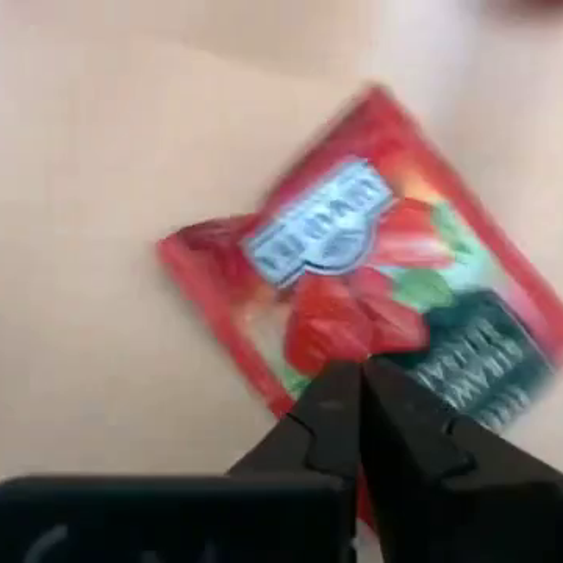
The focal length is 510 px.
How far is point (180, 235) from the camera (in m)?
0.114
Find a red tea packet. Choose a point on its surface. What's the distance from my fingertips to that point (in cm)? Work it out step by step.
Where the fingertips would meet: pixel (359, 367), depth: about 10.9 cm
Red tea packet: pixel (376, 280), depth: about 11.0 cm
Ahead = object depth - fingertip depth = 11.0 - 10.9 = 0.1 cm
Right of the fingertips: about 0.4 cm
Down from the fingertips: about -1.9 cm
Straight-line distance = sqrt(ahead^2 + right^2 + down^2) = sqrt(0.1^2 + 0.4^2 + (-1.9)^2) = 1.9 cm
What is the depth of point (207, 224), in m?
0.115
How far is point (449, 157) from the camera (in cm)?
12.3
